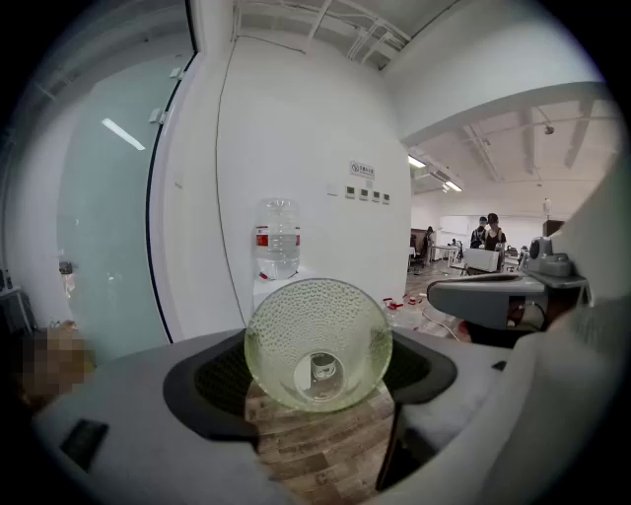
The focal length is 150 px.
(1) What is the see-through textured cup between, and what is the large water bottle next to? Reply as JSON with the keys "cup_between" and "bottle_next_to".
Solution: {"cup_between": "the dark gripper jaws", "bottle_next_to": "the white wall"}
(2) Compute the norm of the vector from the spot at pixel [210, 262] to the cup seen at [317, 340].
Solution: The segment joining the spot at pixel [210, 262] and the cup seen at [317, 340] has a length of 100 centimeters.
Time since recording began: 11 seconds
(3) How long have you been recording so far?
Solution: 11 seconds
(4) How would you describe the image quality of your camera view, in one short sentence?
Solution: The view is a bright but slightly soft fisheye image with dark corners.
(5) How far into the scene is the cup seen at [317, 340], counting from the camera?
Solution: From the viewpoint of this photo, the cup seen at [317, 340] is 10 centimeters away.
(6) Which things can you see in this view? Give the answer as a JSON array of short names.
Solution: ["see-through textured cup", "dark gripper jaws", "large clear water bottle", "glass panel", "white wall", "wall sign", "wall switches", "people in the background", "wood-look floor", "ceiling lights"]
